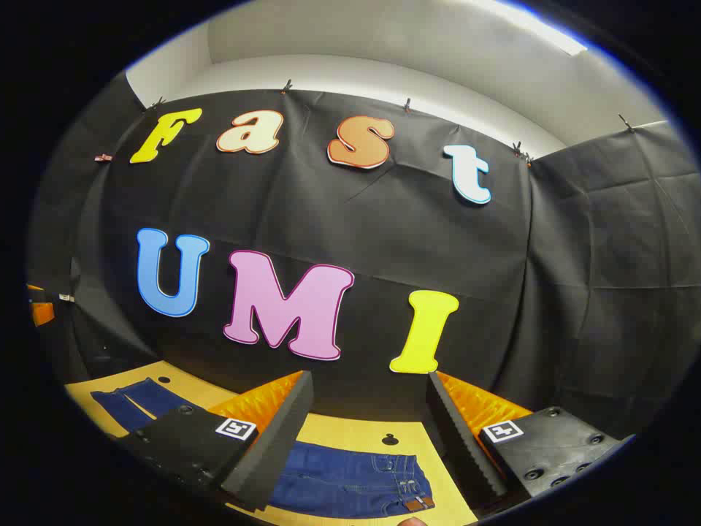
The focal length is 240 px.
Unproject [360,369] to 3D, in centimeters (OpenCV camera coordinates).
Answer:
(2.6, 37.3, 65.5)

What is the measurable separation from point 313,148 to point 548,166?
3.350ft

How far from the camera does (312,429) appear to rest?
595 millimetres

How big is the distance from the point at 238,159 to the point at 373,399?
103.4 centimetres

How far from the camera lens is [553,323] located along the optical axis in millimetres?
558

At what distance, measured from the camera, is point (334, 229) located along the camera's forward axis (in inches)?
26.00

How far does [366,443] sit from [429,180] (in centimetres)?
101.2

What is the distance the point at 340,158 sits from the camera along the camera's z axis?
2.309 feet

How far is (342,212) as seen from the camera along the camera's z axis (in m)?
0.674

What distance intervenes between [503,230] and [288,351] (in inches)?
34.14

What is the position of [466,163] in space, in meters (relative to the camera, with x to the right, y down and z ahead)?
(0.426, -0.431, 0.727)

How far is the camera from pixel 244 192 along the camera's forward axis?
0.648m

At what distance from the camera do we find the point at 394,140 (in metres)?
0.725

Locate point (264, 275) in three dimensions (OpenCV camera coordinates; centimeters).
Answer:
(-24.2, 3.9, 62.6)

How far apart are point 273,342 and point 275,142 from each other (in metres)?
0.740

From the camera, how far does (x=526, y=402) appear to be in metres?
0.516

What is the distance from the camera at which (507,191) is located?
0.733 meters

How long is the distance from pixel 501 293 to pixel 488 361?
0.954 feet
